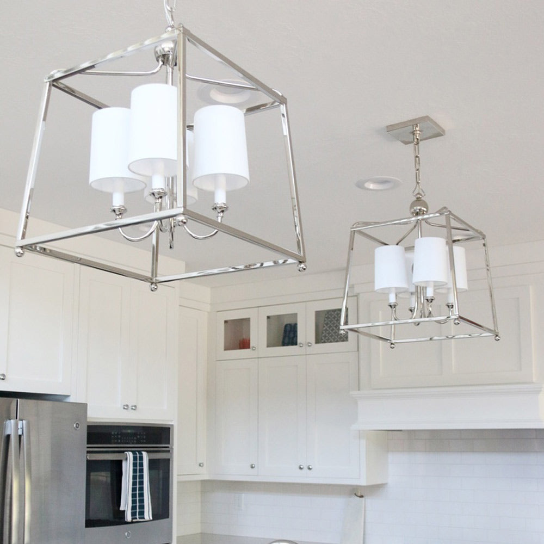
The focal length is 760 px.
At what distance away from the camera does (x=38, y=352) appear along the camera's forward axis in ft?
11.5

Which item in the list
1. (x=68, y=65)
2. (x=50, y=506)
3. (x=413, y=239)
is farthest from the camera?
(x=413, y=239)

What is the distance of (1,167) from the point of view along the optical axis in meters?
2.95

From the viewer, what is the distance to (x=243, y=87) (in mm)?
1307

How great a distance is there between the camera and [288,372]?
4.90 meters

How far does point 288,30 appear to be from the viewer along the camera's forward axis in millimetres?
1967

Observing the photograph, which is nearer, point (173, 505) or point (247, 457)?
point (173, 505)

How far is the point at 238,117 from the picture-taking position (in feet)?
4.04

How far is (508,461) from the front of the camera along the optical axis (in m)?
4.26

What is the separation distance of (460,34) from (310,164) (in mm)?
1046

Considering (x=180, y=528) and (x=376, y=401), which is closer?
(x=376, y=401)

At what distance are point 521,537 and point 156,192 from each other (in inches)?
146

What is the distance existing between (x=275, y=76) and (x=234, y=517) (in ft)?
12.3

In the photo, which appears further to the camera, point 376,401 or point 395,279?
point 376,401

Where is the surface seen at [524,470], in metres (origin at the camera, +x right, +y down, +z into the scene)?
(1.39, 1.09, 4.21)

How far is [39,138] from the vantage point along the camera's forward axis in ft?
4.09

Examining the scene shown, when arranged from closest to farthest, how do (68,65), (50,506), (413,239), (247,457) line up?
(68,65)
(50,506)
(413,239)
(247,457)

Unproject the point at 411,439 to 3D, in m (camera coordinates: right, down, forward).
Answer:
(0.84, 1.01, 4.62)

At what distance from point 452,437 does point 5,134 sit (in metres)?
3.07

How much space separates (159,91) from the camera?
115 centimetres

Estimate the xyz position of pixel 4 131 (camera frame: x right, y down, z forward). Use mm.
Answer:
(-908, -478, 2596)

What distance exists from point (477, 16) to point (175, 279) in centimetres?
107

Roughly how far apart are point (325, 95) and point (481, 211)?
1465 millimetres
